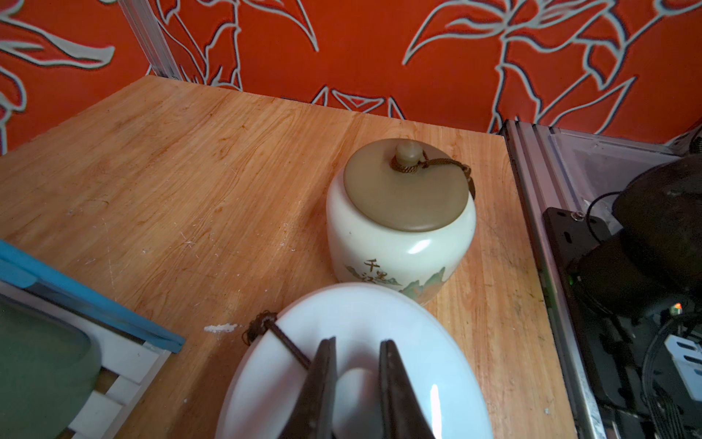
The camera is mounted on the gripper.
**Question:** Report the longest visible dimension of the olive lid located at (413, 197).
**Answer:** 9.5 cm.

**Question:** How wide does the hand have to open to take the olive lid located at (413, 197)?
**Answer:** 6.4 cm.

